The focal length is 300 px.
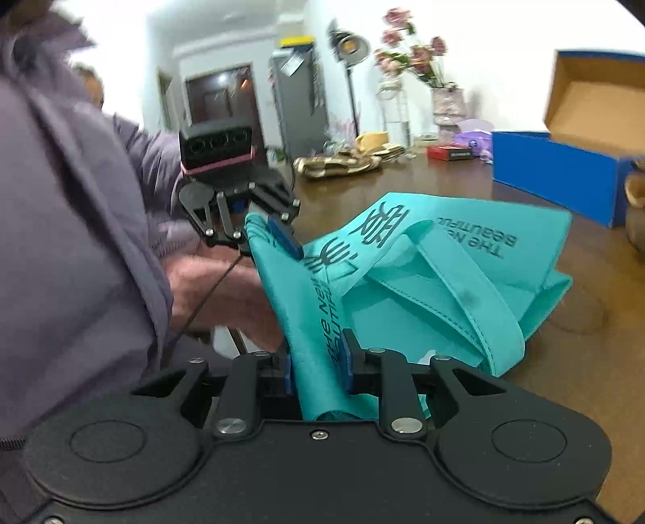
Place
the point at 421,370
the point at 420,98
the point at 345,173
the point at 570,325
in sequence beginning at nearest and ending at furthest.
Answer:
the point at 421,370 → the point at 570,325 → the point at 345,173 → the point at 420,98

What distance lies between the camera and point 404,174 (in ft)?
2.14

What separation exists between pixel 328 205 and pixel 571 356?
44.9 cm

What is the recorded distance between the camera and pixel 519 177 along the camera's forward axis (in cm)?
43.6

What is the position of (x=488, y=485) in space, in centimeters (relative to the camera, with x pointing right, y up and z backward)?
(2.9, -3.7, -3.6)

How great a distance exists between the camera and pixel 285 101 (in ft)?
9.65

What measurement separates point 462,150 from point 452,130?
0.25 m

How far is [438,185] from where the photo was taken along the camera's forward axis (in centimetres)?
54.1

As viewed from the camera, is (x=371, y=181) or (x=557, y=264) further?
(x=371, y=181)

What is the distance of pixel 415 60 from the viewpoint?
0.79 metres

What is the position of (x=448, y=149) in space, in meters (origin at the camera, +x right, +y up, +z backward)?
(0.352, 0.346, -0.725)

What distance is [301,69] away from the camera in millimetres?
2750

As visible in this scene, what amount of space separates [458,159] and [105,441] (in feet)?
2.92

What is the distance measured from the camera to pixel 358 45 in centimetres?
125.1

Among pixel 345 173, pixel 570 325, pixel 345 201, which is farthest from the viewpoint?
pixel 345 173

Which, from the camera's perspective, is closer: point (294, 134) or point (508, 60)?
point (508, 60)

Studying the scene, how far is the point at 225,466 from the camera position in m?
0.04

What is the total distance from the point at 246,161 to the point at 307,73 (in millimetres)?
3212

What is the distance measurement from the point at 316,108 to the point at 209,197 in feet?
10.59

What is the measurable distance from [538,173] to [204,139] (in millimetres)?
508

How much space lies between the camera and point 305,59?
2681mm

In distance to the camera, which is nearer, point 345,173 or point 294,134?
point 345,173

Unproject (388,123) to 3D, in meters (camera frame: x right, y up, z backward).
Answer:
(0.249, 0.559, -0.984)
